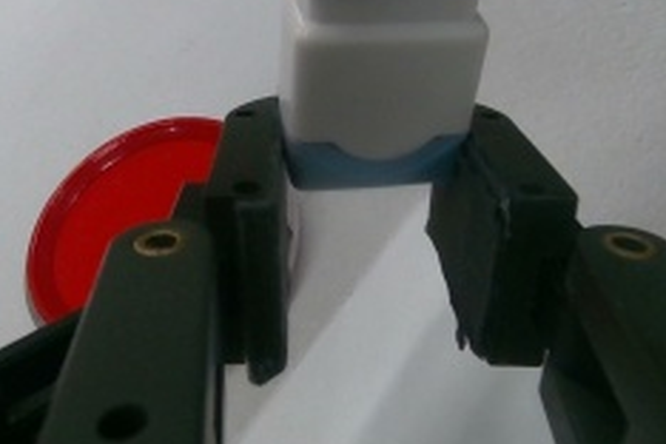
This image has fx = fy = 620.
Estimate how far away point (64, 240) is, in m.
0.179
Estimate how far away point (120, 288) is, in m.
0.070
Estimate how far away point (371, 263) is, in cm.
16.6
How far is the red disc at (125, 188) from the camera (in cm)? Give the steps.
Real span ~ 6.8 cm
Edge pixels: (27, 289), (194, 118)
Span in the image = sqrt((194 - 27)**2 + (289 - 118)**2) = 239 px
Distance from the camera = focal length * real span / span in the image = 620 * 6.8 / 239 = 17.6 cm
